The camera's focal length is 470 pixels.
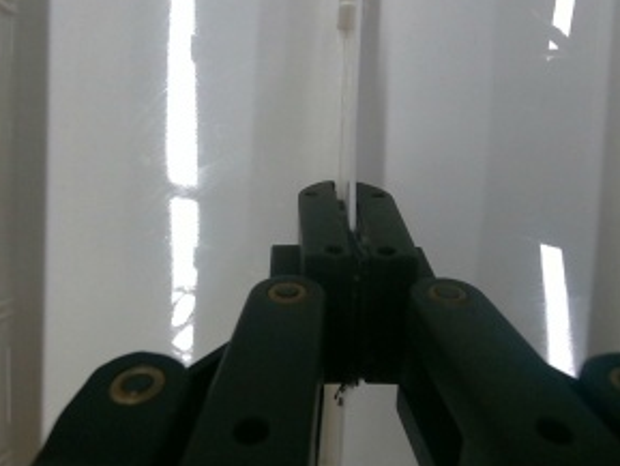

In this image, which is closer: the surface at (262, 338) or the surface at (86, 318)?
the surface at (262, 338)
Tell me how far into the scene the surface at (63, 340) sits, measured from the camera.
16.0 cm
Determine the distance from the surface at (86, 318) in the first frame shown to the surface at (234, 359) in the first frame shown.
11.9 cm
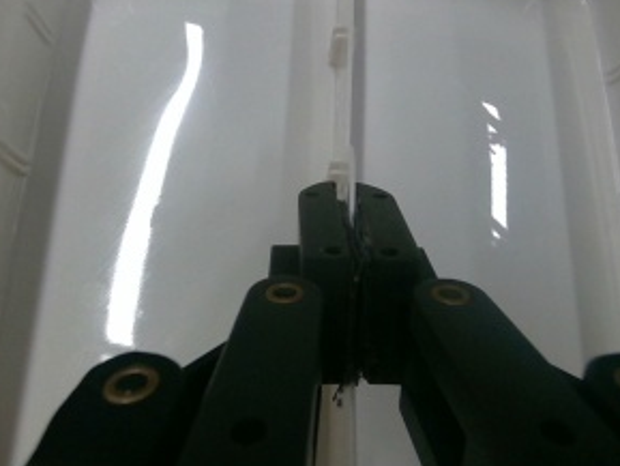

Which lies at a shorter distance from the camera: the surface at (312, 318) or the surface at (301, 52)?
the surface at (312, 318)
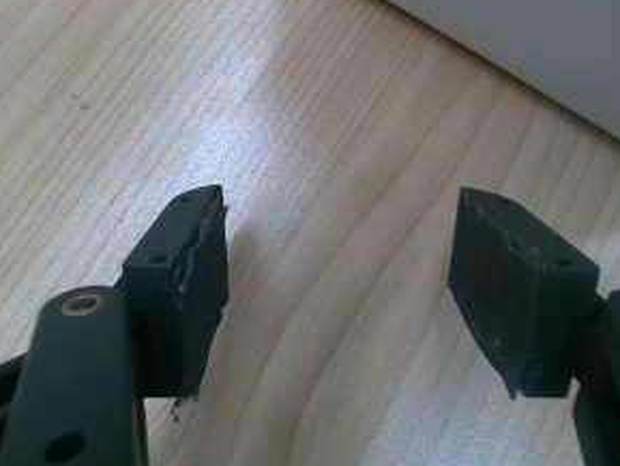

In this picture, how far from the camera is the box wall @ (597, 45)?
10.1 cm
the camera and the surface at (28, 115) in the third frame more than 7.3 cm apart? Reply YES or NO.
YES
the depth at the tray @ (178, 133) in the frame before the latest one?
18.9 cm
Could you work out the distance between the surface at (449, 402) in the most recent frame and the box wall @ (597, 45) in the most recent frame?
9.1 cm
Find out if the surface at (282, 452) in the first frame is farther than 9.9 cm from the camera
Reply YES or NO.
NO
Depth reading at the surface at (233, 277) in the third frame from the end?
15.8 cm
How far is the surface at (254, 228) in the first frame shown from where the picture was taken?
15.6 cm
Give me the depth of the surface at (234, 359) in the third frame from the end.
6.2 cm
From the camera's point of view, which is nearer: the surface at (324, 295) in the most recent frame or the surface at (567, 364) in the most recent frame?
the surface at (567, 364) in the most recent frame
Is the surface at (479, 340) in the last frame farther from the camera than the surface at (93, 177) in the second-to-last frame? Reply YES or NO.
NO
